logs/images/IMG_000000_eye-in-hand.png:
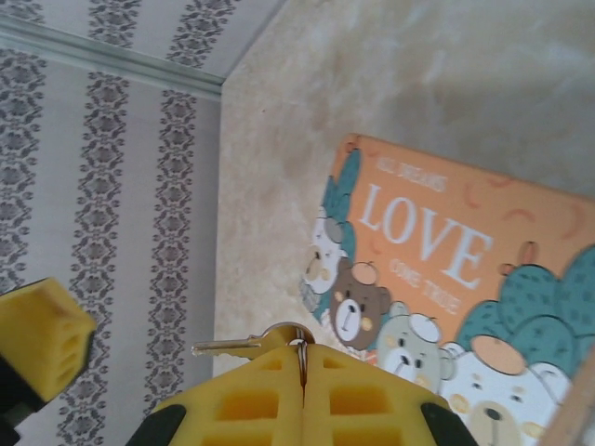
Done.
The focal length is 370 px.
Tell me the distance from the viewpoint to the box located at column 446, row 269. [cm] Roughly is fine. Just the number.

17

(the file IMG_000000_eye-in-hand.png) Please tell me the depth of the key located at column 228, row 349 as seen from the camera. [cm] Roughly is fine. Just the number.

10

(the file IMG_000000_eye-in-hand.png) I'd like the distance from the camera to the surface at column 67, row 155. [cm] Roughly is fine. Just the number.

65

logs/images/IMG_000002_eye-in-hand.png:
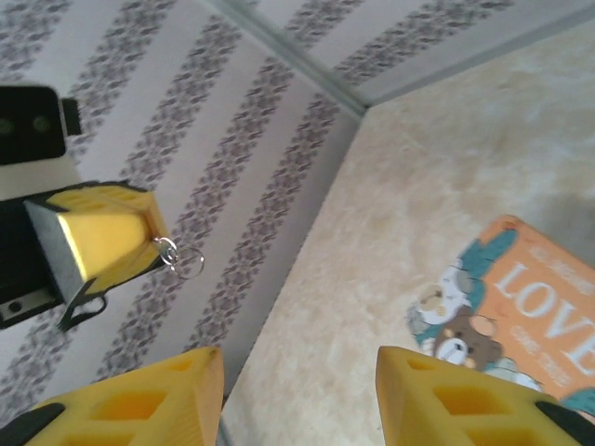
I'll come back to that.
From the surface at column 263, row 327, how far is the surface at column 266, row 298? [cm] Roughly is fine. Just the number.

9

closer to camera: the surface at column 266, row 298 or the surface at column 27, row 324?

surface at column 27, row 324

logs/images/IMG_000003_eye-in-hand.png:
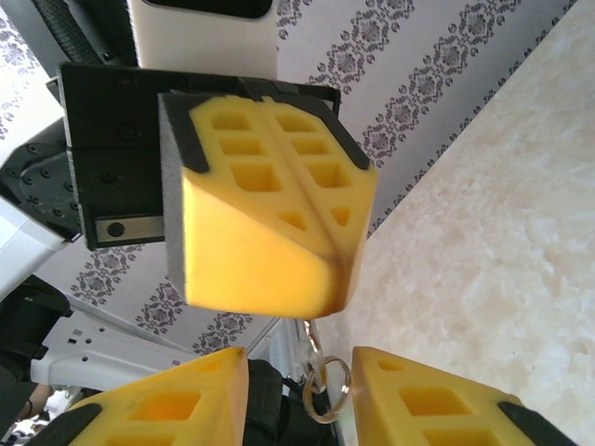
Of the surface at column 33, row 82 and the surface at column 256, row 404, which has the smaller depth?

surface at column 256, row 404

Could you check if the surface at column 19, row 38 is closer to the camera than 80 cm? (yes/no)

yes

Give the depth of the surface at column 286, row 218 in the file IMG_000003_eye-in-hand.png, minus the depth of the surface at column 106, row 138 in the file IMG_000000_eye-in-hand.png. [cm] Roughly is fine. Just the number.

-61

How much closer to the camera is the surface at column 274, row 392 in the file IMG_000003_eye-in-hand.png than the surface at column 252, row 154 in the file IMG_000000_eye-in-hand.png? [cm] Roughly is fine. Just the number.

15

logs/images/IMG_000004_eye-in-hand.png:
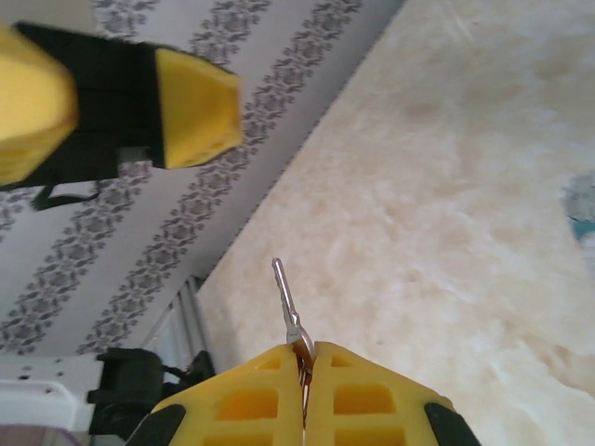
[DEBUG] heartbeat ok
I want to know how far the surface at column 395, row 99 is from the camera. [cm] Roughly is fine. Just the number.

51

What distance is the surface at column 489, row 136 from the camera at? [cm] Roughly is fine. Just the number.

36

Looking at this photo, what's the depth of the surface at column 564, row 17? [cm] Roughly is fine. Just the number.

36

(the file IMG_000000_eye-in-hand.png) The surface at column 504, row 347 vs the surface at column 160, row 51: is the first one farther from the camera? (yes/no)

no

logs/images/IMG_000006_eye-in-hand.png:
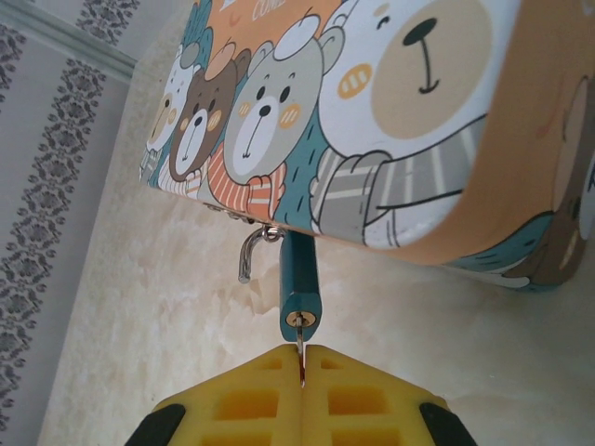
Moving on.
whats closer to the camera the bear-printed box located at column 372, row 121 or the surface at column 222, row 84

bear-printed box located at column 372, row 121

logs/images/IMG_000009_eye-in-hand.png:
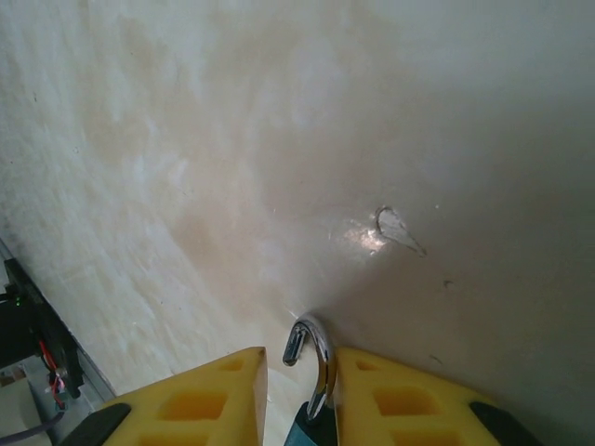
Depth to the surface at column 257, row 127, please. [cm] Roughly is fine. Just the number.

9

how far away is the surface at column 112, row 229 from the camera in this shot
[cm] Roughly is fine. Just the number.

18

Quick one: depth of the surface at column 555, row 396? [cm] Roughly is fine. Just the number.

6

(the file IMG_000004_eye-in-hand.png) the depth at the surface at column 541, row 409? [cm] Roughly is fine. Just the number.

23

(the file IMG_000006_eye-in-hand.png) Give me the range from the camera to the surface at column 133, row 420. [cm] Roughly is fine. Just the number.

29

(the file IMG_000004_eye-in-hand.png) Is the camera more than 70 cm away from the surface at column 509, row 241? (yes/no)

no

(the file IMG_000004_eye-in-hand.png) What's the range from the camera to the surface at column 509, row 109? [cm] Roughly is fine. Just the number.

36

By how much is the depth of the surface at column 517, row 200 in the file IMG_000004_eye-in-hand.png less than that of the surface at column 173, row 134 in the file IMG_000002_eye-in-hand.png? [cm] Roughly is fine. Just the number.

41

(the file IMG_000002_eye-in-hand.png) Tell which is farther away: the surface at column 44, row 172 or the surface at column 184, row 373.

surface at column 44, row 172

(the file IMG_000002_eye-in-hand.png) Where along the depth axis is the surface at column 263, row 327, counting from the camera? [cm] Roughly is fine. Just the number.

74

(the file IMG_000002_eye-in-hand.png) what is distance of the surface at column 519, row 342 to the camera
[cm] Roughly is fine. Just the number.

24

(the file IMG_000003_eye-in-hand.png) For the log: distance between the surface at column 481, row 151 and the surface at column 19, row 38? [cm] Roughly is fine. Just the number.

68

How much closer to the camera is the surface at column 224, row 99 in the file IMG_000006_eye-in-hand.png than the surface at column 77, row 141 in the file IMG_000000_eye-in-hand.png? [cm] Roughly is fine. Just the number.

53

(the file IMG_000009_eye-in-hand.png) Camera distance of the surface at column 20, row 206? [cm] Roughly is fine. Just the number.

32

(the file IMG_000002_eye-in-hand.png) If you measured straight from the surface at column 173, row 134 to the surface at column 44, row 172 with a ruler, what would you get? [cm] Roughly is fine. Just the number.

54

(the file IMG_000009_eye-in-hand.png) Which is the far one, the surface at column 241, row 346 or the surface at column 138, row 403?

surface at column 241, row 346

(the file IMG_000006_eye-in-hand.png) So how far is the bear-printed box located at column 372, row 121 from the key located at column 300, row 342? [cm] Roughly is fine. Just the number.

6

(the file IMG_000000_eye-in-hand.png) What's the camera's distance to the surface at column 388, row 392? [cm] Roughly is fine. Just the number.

7

